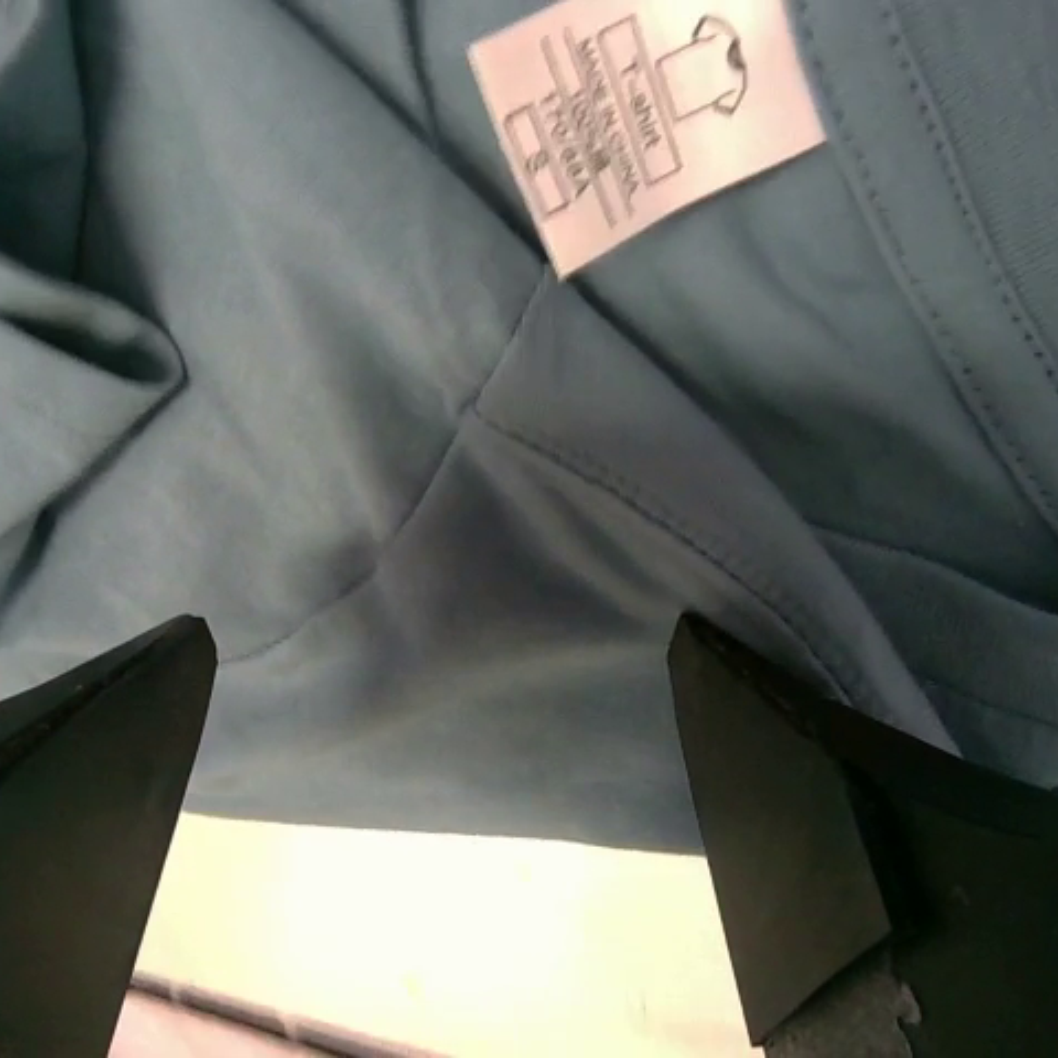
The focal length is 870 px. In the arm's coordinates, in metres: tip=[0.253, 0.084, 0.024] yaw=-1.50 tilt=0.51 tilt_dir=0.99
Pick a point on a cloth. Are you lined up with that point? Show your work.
Cloth: pixel (173, 314)
Where the gripper would land: (473, 596)
Gap right in the picture ≈ -0.062 m
Gap up in the picture ≈ 0.044 m
Picture right, in the arm's axes = (cos(yaw), sin(yaw)) = (cos(-1.50), sin(-1.50)) = (0.071, -0.997)
Picture up, in the arm's axes = (-sin(yaw), cos(yaw)) = (0.997, 0.071)
Move = gap right * picture right + gap up * picture up = -0.062 * (0.071, -0.997) + 0.044 * (0.997, 0.071) = (0.039, 0.065) m
Target = tip + move = (0.253, 0.084) + (0.039, 0.065) = (0.292, 0.149) m
Length of the move = sqrt(0.039^2 + 0.065^2) = 0.076 m
Lined up (within 0.02 m)? 0.076 >= 0.02, so no
